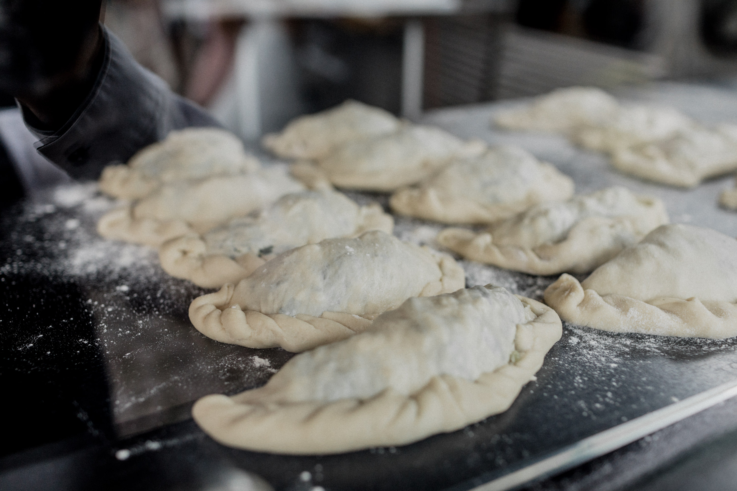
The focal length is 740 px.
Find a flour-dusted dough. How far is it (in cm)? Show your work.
Pixel: (393, 379)
Edges: (210, 435), (561, 326)
Apparent size = √((561 - 210)² + (435 - 326)²) = 368 px
True size ≈ 15.5 cm
Depth = focal length · true size / apparent size = 740 · 15.5 / 368 = 31.2 cm
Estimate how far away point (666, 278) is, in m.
0.39
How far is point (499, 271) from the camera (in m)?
0.44
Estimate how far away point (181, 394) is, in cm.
32.7
